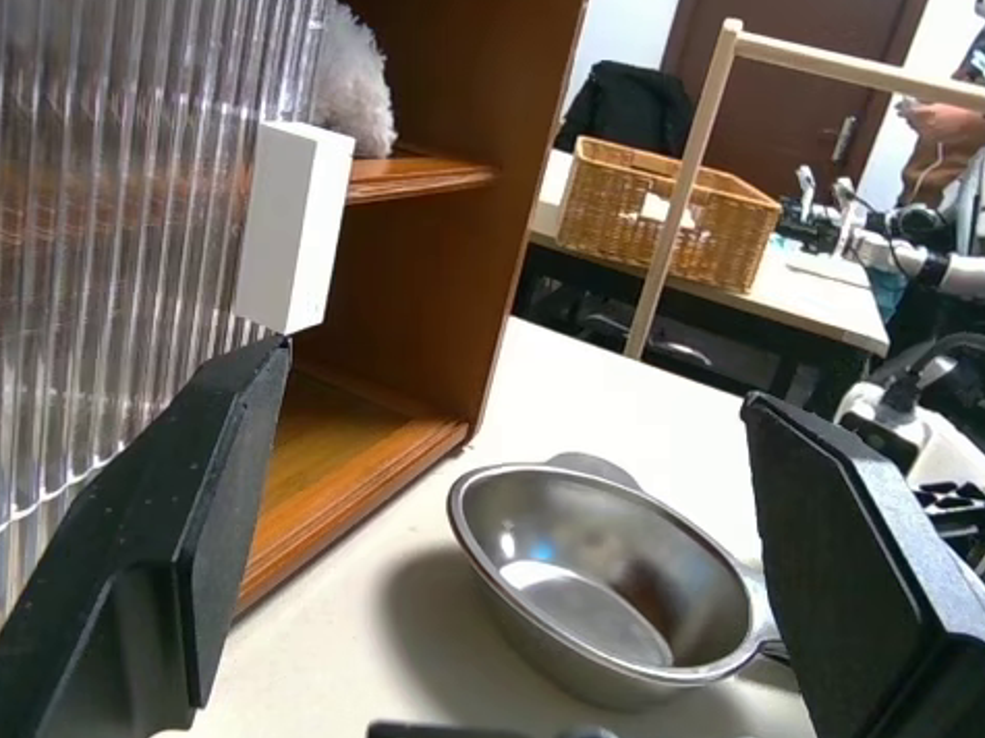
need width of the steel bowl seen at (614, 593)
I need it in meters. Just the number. 0.140
